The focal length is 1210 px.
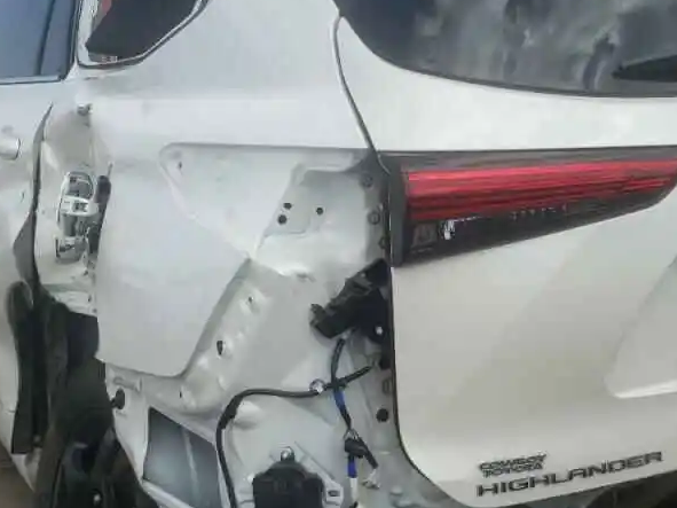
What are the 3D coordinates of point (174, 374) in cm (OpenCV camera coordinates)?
(-30, 22, 225)

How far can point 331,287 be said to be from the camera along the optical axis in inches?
79.9

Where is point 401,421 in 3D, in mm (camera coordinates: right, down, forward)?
(106, 281, 2029)

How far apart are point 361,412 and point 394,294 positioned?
9.2 inches

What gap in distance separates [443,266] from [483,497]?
42cm

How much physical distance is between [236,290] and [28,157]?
1.18m

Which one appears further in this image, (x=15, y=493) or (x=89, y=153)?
(x=15, y=493)

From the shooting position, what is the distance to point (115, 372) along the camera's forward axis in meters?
2.49

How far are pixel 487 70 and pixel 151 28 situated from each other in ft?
3.15

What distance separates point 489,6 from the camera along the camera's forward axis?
7.07 feet

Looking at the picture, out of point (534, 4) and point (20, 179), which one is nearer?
point (534, 4)

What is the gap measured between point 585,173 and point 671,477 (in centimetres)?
68

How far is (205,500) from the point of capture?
2.28 meters

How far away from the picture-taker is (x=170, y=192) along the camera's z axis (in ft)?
7.59

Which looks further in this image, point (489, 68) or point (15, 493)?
point (15, 493)

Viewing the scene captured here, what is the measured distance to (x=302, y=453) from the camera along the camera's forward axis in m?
2.09

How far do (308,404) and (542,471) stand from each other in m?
0.42

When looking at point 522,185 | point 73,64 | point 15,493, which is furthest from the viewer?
point 15,493

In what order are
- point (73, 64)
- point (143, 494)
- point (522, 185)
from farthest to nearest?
point (73, 64) → point (143, 494) → point (522, 185)

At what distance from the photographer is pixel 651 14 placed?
223cm

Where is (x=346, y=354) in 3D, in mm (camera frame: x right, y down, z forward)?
(14, 171, 2057)

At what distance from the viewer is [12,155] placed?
3202 mm

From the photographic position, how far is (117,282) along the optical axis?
7.87ft
